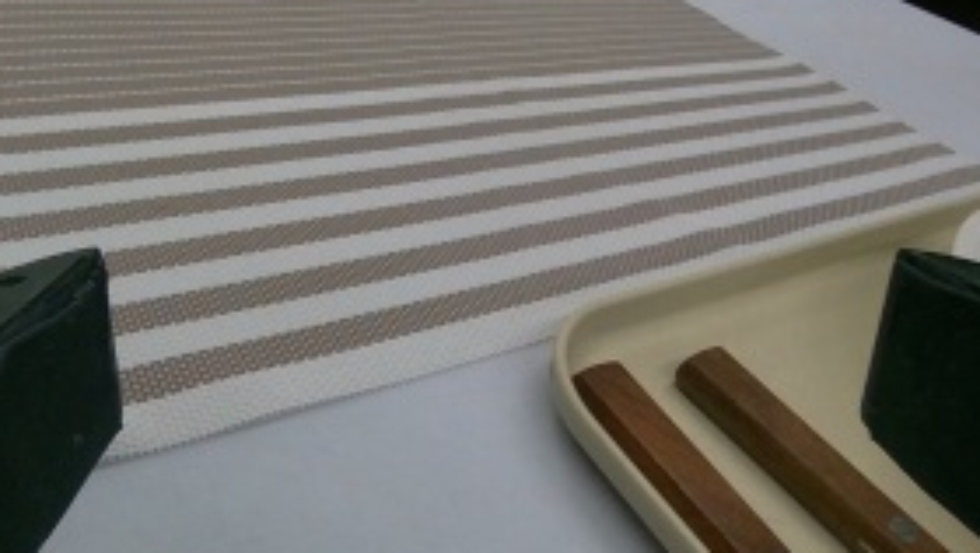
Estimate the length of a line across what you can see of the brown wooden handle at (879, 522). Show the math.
Real span ≈ 1.5 cm
Edges: (853, 552), (895, 505)
Span in the image = √((895 − 853)² + (552 − 505)²) = 63 px
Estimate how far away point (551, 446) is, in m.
0.189
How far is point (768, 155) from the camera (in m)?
0.347
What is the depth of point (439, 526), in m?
0.166
